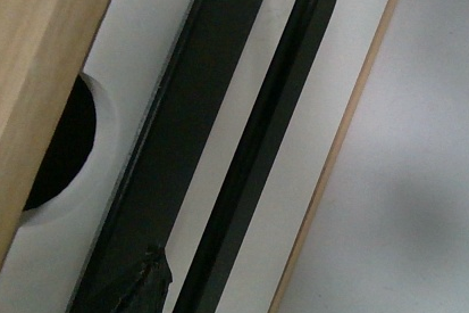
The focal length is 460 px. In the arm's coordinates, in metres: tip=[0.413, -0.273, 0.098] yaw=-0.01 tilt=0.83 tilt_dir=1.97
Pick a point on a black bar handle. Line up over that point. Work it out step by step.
Black bar handle: pixel (279, 98)
Where the gripper would land: (434, 262)
Gap right in the image ~ -0.021 m
Gap up in the image ~ 0.044 m
Image right, in the arm's axes = (cos(yaw), sin(yaw)) = (cos(-0.01), sin(-0.01)) = (1.000, -0.010)
Image up, in the arm's axes = (-sin(yaw), cos(yaw)) = (0.010, 1.000)
Move = gap right * image right + gap up * image up = -0.021 * (1.000, -0.010) + 0.044 * (0.010, 1.000) = (-0.021, 0.044) m
Goal = tip + move = (0.413, -0.273) + (-0.021, 0.044) = (0.392, -0.229) m
Distance to move = sqrt((-0.021)**2 + 0.044**2) = 0.049 m
Already lined up (within 0.02 m)? 0.049 >= 0.02, so no
